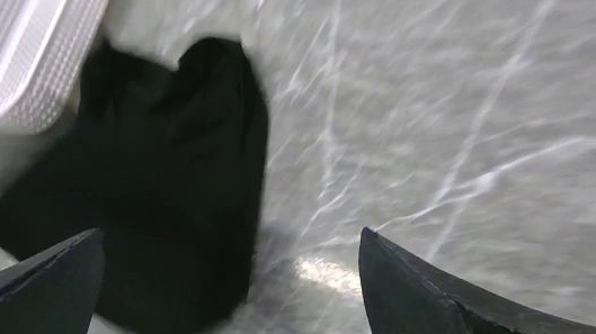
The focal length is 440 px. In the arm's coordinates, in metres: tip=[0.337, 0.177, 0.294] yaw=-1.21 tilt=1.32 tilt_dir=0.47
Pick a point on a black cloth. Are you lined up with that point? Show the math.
Black cloth: pixel (159, 165)
Spot straight below the gripper: (372, 328)
Error right in the image ≈ -0.217 m
Error up in the image ≈ 0.189 m
Image right, in the arm's axes = (cos(yaw), sin(yaw)) = (cos(-1.21), sin(-1.21)) = (0.353, -0.936)
Image up, in the arm's axes = (-sin(yaw), cos(yaw)) = (0.936, 0.353)
Move = error right × image right + error up × image up = -0.217 × (0.353, -0.936) + 0.189 × (0.936, 0.353) = (0.100, 0.270) m
Target = tip + move = (0.337, 0.177) + (0.100, 0.270) = (0.437, 0.447) m
Length of the move = √(0.100² + 0.270²) = 0.288 m
Lined up (within 0.02 m)? 0.288 ≥ 0.02, so no
